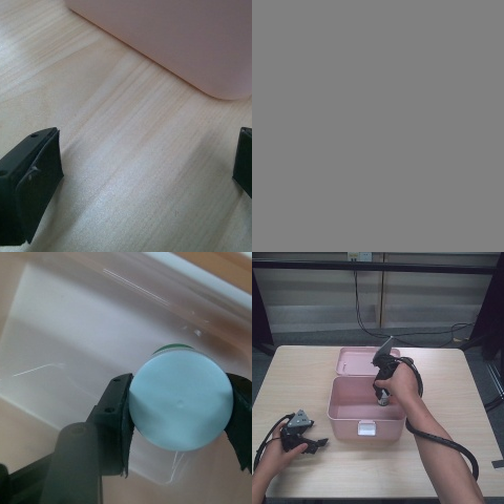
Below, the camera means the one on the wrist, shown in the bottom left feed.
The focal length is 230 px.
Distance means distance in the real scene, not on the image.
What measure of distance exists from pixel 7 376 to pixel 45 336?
5.5 centimetres

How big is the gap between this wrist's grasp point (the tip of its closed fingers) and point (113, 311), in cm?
10.4

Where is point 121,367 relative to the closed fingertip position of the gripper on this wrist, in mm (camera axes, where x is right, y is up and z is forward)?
(-28, 17, 86)

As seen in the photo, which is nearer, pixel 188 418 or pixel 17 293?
pixel 188 418

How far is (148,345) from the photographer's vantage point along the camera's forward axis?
186 millimetres

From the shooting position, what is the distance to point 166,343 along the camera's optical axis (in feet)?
0.597

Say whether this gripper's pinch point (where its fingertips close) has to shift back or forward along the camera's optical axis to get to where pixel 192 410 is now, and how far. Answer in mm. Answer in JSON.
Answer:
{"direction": "back", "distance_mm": 34}

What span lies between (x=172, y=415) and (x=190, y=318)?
0.385 feet

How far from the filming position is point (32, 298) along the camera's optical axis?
0.661 feet

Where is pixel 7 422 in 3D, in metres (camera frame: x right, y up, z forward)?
(-0.100, -0.038, 0.209)

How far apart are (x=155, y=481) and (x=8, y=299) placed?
0.677 feet

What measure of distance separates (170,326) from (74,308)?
3.18 inches

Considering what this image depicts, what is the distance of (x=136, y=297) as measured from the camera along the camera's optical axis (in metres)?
0.179

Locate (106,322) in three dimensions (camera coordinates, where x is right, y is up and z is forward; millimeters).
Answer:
(-15, 45, 190)

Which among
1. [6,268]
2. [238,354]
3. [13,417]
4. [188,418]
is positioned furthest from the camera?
[13,417]

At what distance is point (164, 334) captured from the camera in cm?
18.1

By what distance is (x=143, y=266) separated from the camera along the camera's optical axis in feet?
0.554

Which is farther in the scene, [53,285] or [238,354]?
[53,285]

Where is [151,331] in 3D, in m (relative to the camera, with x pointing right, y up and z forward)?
(0.021, 0.038, 0.182)

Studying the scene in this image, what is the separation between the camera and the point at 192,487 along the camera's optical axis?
0.207m

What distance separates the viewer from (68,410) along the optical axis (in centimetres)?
21.8

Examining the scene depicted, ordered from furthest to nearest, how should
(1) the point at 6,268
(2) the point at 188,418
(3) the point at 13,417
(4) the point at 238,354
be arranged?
(3) the point at 13,417
(1) the point at 6,268
(4) the point at 238,354
(2) the point at 188,418

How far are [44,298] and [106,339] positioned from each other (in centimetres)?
6.1

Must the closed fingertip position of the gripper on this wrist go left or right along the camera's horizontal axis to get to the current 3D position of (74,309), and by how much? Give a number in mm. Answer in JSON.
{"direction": "left", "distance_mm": 66}

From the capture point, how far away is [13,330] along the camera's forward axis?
0.696 ft

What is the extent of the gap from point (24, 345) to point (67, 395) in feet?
0.188

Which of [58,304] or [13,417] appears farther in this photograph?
[13,417]
